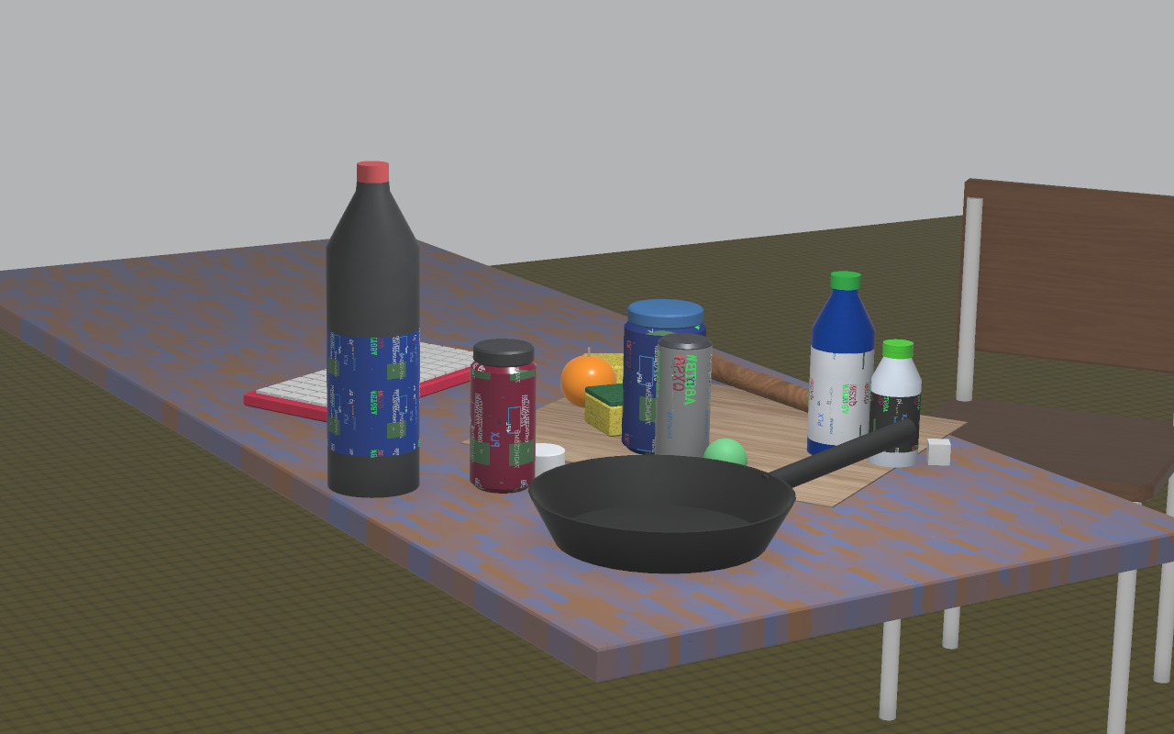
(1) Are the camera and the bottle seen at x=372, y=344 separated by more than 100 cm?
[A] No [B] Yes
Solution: B
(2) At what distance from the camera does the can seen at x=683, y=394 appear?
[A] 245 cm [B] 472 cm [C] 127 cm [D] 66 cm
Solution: A
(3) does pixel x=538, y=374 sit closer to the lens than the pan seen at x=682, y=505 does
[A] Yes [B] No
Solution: B
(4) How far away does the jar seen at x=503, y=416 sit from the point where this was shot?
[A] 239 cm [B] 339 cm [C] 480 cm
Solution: A
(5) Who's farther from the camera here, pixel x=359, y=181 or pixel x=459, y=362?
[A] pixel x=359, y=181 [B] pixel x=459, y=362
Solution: B
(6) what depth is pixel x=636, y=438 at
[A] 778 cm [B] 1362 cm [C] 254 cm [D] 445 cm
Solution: C
